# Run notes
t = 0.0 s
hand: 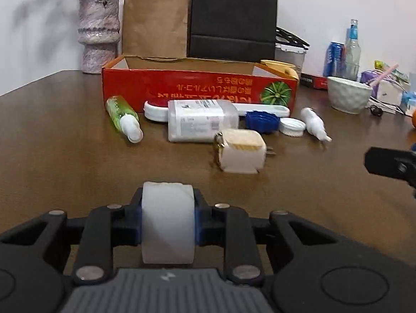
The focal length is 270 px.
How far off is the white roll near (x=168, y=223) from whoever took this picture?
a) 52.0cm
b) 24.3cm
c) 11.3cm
c
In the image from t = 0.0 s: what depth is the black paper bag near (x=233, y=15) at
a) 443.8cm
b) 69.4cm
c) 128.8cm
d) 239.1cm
b
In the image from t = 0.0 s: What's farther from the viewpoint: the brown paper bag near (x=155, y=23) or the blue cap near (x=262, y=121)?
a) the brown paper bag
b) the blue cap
a
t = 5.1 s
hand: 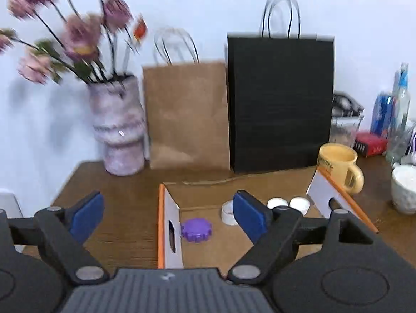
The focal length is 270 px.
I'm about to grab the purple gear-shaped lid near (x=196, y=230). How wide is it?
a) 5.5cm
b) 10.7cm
a
